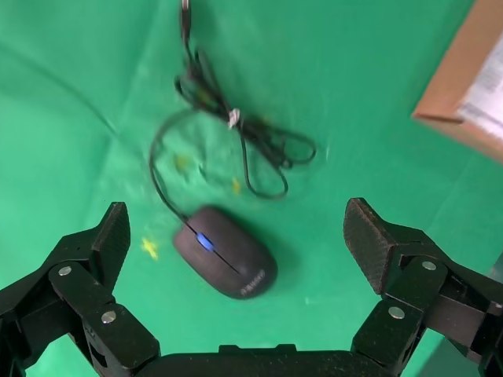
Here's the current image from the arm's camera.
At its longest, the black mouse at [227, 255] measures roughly 0.106 m.
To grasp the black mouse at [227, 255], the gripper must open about 0.061 m.
